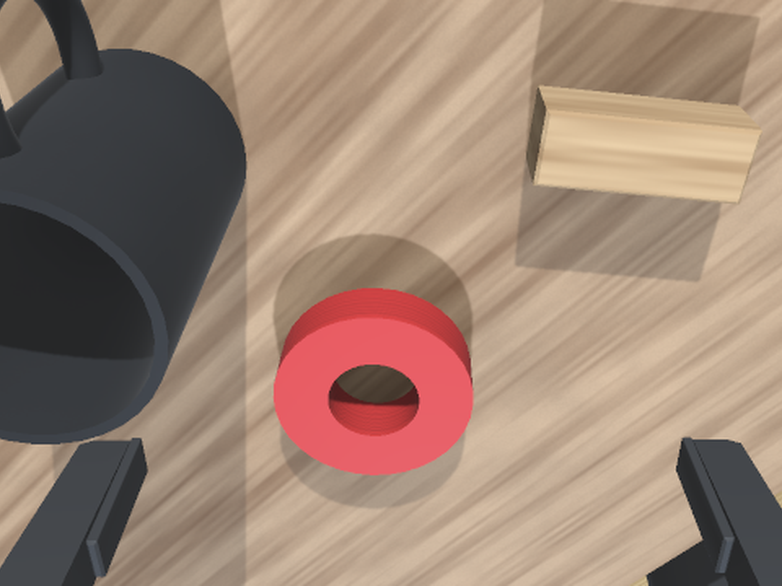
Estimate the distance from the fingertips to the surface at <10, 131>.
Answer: 4.8 in
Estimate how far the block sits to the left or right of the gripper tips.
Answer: Right: 2.5 in
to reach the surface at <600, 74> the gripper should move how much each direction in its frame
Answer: Right: 2.2 in, up: 0.2 in, forward: 6.5 in
